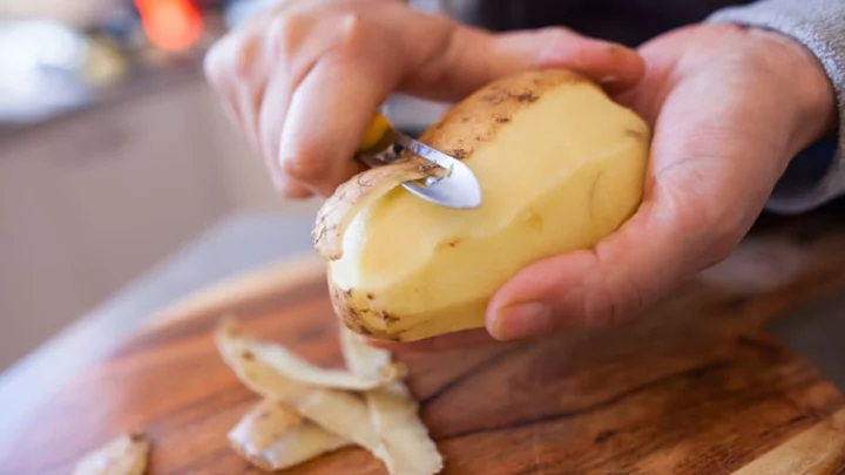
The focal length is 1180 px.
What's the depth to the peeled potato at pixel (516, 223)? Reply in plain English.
Roughly 0.382 m.
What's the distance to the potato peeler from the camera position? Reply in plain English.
Its depth is about 0.374 m.
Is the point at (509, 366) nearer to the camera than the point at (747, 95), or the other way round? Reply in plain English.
The point at (747, 95) is nearer the lens.
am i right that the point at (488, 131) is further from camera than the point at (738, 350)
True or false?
false
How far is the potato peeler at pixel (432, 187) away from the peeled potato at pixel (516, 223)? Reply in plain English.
0.031 m
